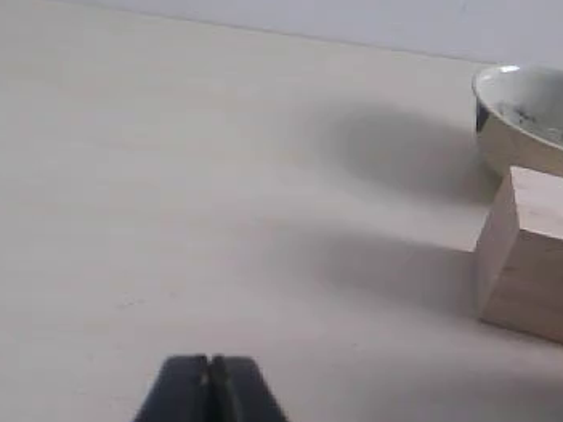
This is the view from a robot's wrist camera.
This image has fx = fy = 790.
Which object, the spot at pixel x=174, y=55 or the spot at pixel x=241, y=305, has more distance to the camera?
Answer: spot at pixel x=174, y=55
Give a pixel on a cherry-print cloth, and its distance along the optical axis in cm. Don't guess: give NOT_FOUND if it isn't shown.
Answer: NOT_FOUND
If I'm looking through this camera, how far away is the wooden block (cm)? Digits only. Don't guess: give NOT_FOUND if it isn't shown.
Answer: 38.7
